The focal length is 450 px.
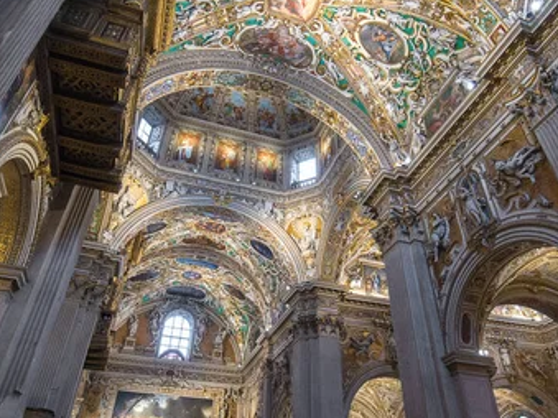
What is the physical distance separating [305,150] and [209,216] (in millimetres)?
4808

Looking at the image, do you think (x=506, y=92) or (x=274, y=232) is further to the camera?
(x=274, y=232)

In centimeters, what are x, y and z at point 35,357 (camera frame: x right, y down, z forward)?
(-376, 230, 712)

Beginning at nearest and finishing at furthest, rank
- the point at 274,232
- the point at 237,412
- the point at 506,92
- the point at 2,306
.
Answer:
the point at 2,306, the point at 506,92, the point at 274,232, the point at 237,412

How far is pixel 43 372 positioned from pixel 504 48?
10.9 meters

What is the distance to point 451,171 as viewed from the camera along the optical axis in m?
9.67

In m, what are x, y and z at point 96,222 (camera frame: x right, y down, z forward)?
(-4.93, 0.37, 12.31)

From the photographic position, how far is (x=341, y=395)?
533 inches

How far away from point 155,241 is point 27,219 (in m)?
11.4

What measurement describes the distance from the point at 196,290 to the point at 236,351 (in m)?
3.90

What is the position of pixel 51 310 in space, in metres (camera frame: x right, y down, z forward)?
(-3.66, 1.63, 7.40)

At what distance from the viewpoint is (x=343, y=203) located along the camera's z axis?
15.5 m

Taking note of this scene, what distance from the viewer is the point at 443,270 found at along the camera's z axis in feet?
31.5

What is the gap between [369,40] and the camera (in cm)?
1115

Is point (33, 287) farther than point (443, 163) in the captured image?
No

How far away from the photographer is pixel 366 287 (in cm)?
1666

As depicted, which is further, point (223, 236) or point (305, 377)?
point (223, 236)

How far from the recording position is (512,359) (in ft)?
53.5

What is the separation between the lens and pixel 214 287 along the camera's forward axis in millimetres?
23184

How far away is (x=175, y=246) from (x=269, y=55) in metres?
10.4

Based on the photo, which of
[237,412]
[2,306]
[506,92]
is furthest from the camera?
[237,412]

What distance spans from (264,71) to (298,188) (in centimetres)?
637

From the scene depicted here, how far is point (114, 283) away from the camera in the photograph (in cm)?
1334
